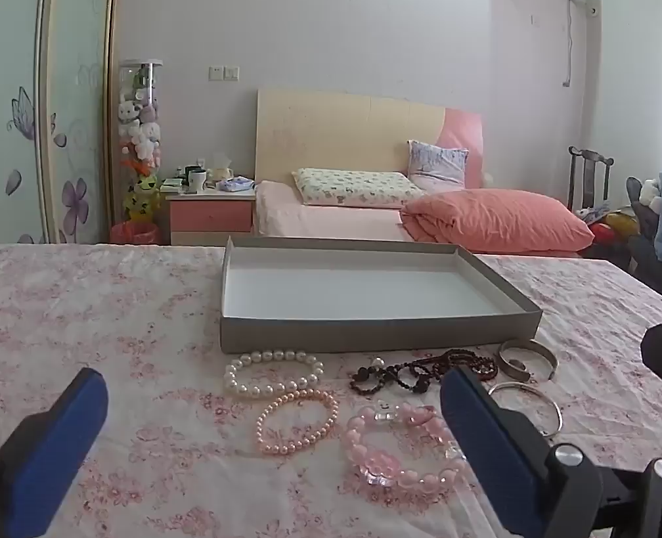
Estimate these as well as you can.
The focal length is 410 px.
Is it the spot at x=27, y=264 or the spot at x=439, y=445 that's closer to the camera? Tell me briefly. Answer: The spot at x=439, y=445 sits closer.
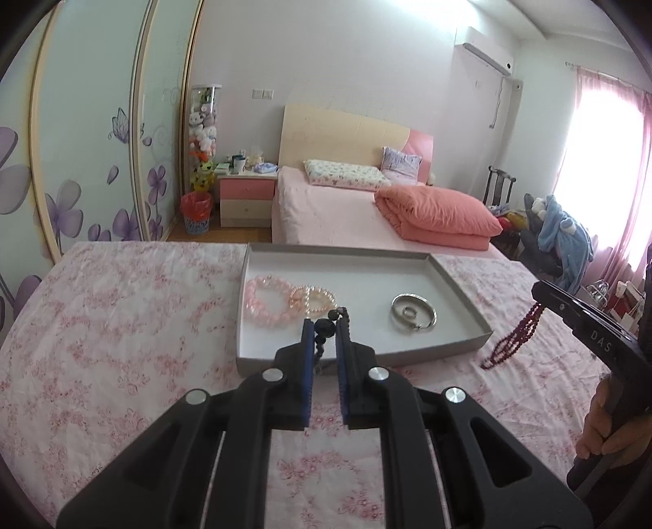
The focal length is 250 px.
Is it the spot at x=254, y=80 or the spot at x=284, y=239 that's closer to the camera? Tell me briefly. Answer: The spot at x=284, y=239 sits closer.
